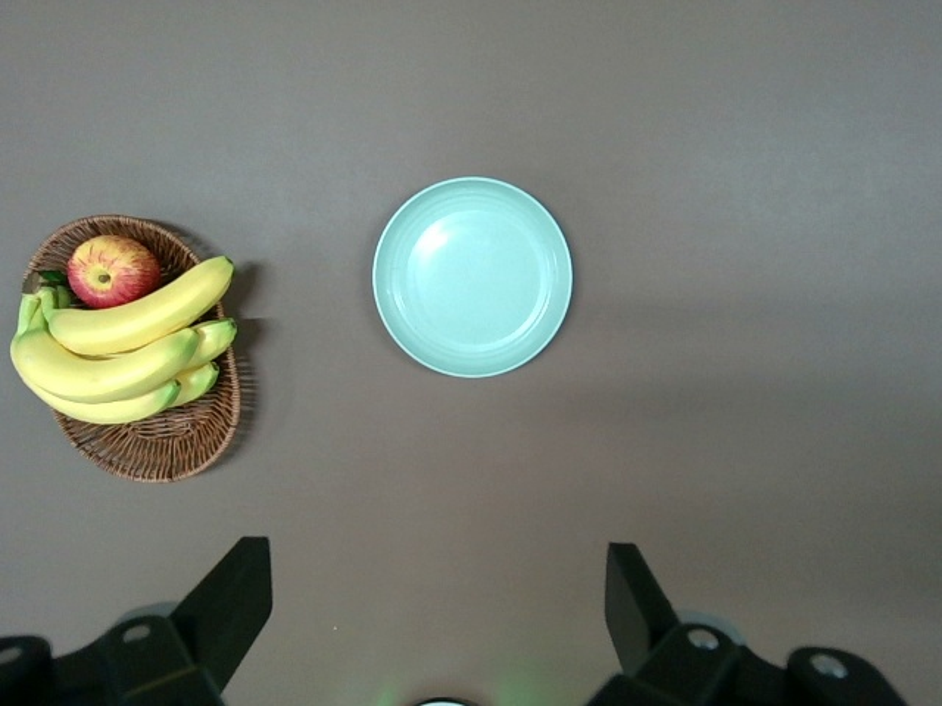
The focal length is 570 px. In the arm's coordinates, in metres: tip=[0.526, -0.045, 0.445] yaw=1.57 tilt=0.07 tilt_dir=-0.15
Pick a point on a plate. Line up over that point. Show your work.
Plate: pixel (473, 265)
Where the gripper would land: (470, 352)
Gap right in the image: about 0.005 m
Gap up in the image: about 0.089 m
Image right, in the arm's axes = (cos(yaw), sin(yaw)) = (cos(1.57), sin(1.57)) = (0.001, 1.000)
Image up, in the arm's axes = (-sin(yaw), cos(yaw)) = (-1.000, 0.001)
Move = gap right * image right + gap up * image up = 0.005 * (0.001, 1.000) + 0.089 * (-1.000, 0.001) = (-0.089, 0.005) m
Target = tip + move = (0.526, -0.045) + (-0.089, 0.005) = (0.437, -0.040) m
Length of the move = sqrt((-0.089)^2 + 0.005^2) = 0.089 m
Lined up to begin with (within 0.02 m)? 0.089 >= 0.02, so no
